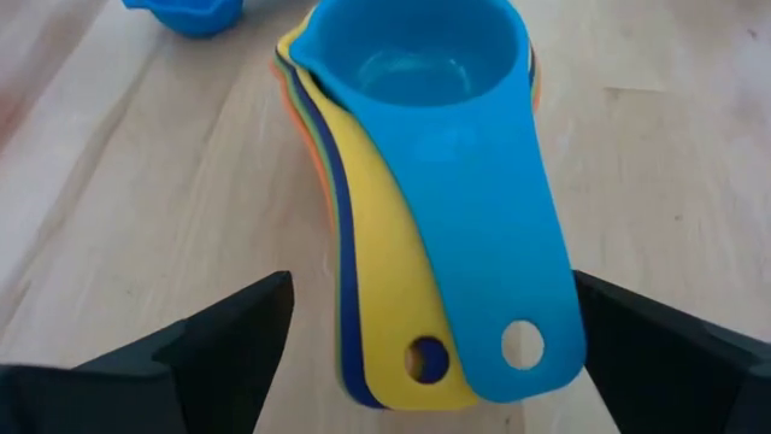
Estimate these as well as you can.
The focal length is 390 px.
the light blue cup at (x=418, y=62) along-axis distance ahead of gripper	5 cm.
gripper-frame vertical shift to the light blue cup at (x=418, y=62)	Up by 6 cm.
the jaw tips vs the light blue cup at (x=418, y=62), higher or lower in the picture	Lower.
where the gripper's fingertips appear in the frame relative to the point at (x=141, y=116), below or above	Below.
